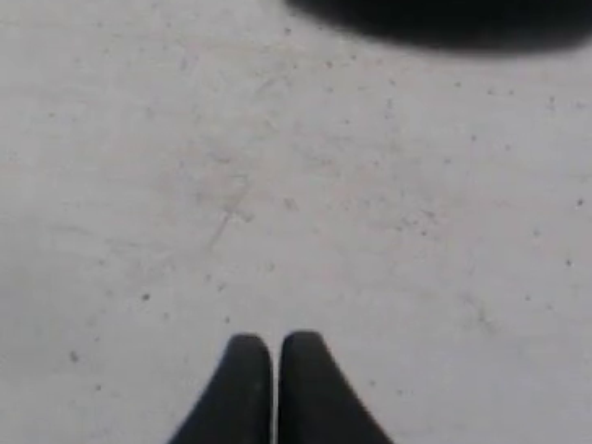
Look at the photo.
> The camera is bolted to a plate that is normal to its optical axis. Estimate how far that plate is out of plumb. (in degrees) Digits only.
76
